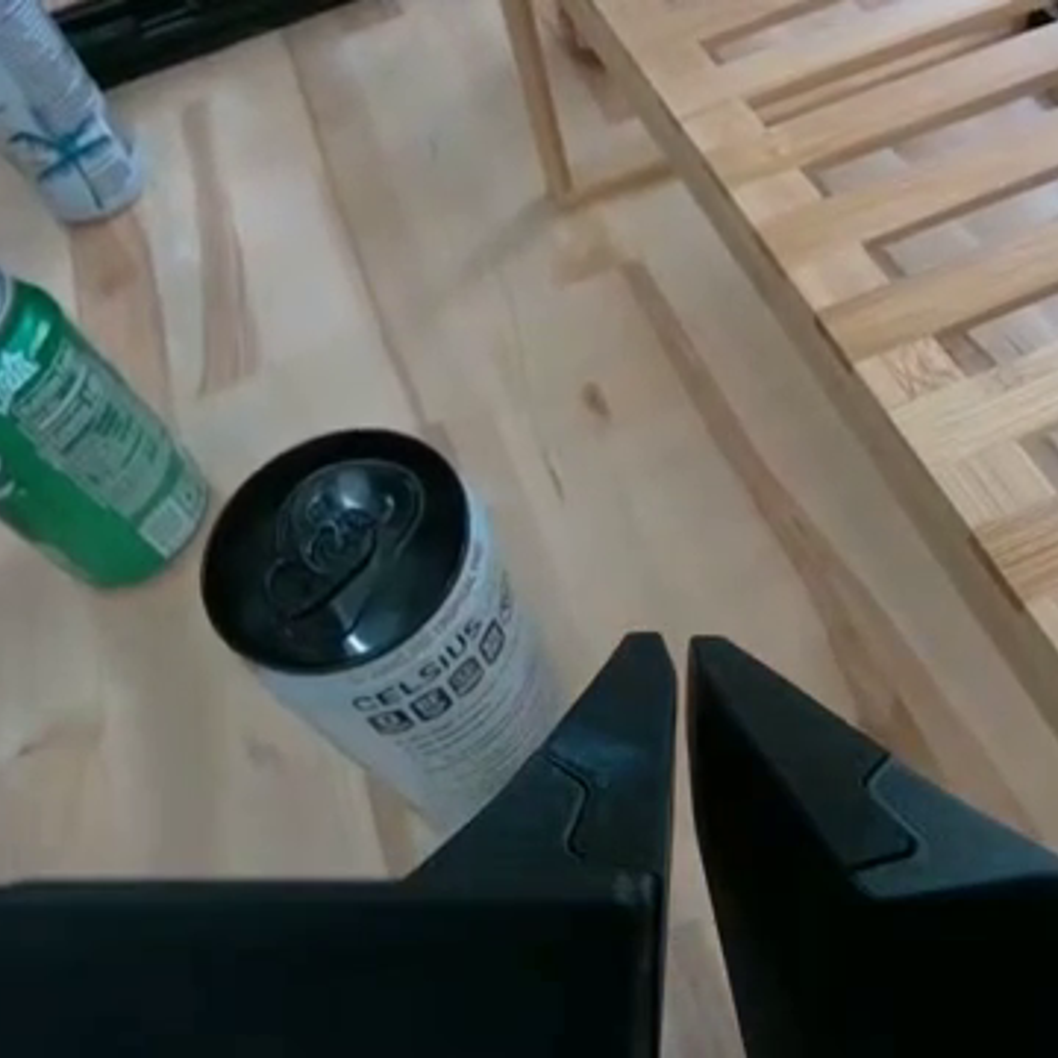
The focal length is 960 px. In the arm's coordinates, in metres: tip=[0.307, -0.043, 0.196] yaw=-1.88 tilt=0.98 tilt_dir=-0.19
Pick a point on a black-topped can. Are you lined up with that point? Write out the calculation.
Black-topped can: pixel (354, 574)
Where the gripper would land, going straight down: (770, 979)
Gap right in the picture ~ -0.068 m
Gap up in the picture ~ 0.050 m
Picture right, in the arm's axes = (cos(yaw), sin(yaw)) = (cos(-1.88), sin(-1.88)) = (-0.304, -0.953)
Picture up, in the arm's axes = (-sin(yaw), cos(yaw)) = (0.953, -0.304)
Move = gap right * picture right + gap up * picture up = -0.068 * (-0.304, -0.953) + 0.050 * (0.953, -0.304) = (0.068, 0.050) m
Goal = tip + move = (0.307, -0.043) + (0.068, 0.050) = (0.375, 0.007) m
Distance to move = sqrt(0.068**2 + 0.050**2) = 0.084 m
Lined up (within 0.02 m)? 0.084 >= 0.02, so no
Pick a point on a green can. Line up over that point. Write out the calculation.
Green can: pixel (1, 395)
Where the gripper would land, going straight down: (770, 979)
Gap right in the picture ~ -0.215 m
Gap up in the picture ~ 0.151 m
Picture right, in the arm's axes = (cos(yaw), sin(yaw)) = (cos(-1.88), sin(-1.88)) = (-0.304, -0.953)
Picture up, in the arm's axes = (-sin(yaw), cos(yaw)) = (0.953, -0.304)
Move = gap right * picture right + gap up * picture up = -0.215 * (-0.304, -0.953) + 0.151 * (0.953, -0.304) = (0.209, 0.159) m
Goal = tip + move = (0.307, -0.043) + (0.209, 0.159) = (0.516, 0.116) m
Distance to move = sqrt(0.209**2 + 0.159**2) = 0.263 m
Lined up before moving (within 0.02 m)? 0.263 >= 0.02, so no
